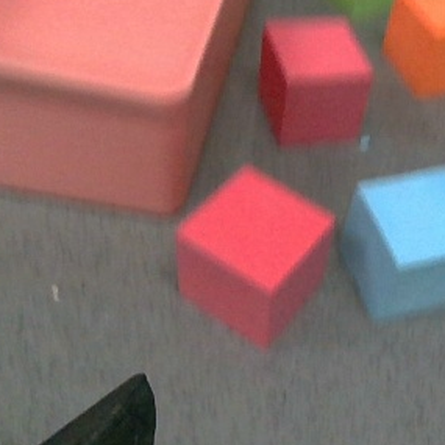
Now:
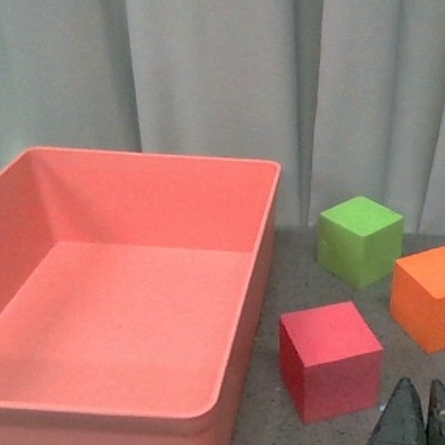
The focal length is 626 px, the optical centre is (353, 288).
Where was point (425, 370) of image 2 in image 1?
[412, 112]
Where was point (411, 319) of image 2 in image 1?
[405, 55]
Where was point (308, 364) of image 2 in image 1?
[291, 75]
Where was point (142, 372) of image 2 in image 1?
[107, 68]
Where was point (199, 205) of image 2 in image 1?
out of view
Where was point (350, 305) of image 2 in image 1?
[342, 24]
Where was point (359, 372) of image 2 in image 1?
[345, 95]
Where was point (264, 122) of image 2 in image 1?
out of view
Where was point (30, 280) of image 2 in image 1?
out of view
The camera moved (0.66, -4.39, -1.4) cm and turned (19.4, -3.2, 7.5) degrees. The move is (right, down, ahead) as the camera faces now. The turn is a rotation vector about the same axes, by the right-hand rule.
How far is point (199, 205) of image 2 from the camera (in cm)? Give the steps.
Same point in image 1: out of view, so can't triangulate
Depth ≈ 61.4 cm
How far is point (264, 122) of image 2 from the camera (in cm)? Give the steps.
Same point in image 1: out of view, so can't triangulate
Depth ≈ 63.4 cm
